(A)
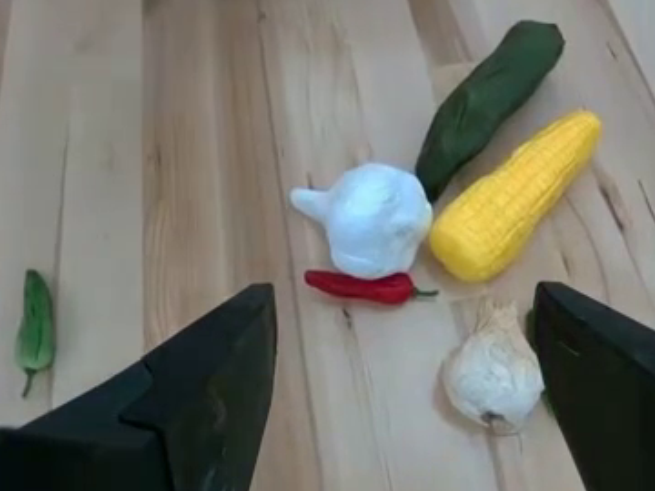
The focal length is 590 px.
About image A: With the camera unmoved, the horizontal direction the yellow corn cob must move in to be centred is left.
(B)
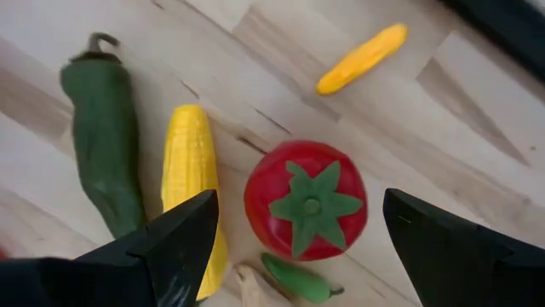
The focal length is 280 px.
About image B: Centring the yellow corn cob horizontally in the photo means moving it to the right.
